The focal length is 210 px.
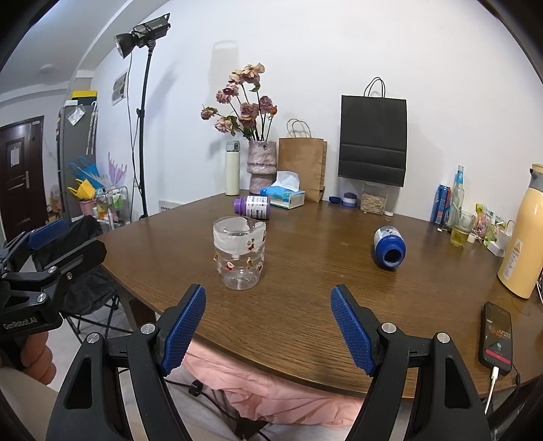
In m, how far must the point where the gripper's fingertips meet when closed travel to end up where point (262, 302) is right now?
0.147

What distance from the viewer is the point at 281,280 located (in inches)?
12.41

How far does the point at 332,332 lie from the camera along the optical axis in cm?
21.3

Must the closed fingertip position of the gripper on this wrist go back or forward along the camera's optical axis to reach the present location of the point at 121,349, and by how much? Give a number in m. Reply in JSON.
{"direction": "back", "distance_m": 0.069}

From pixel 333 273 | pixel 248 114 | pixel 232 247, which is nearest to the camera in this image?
pixel 232 247

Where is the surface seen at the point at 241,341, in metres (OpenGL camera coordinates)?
(-0.029, -0.119, -0.201)

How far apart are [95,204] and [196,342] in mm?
2090

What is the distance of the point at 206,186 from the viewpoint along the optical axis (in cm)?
117.2

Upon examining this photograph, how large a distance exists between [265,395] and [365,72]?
41.42 inches

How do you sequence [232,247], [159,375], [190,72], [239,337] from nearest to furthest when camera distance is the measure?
1. [159,375]
2. [239,337]
3. [232,247]
4. [190,72]

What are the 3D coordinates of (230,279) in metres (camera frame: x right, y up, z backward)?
(-0.051, -0.068, -0.280)

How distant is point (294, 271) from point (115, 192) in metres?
1.795

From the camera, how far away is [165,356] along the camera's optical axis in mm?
61

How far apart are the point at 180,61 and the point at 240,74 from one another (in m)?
0.766

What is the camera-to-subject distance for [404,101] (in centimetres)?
49.8

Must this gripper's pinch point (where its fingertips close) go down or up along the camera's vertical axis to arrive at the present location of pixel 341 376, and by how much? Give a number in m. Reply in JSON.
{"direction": "down", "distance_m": 0.104}

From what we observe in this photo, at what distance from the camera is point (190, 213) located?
0.622 metres

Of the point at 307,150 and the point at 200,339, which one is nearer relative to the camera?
the point at 200,339

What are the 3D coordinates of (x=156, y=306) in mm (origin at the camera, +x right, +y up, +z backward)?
(-149, -102, -237)

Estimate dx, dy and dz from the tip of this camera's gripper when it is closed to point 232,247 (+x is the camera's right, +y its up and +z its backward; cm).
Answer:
(-4.5, 1.5, -12.5)

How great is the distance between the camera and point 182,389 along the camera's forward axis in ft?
0.817

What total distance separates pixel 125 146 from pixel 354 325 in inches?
82.30

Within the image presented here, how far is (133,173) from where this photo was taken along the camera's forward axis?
1.494 m

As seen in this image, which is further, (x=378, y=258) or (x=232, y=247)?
(x=378, y=258)

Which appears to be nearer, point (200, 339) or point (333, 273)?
point (200, 339)

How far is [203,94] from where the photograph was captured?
3.224 ft

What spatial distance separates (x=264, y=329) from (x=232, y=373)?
113 mm
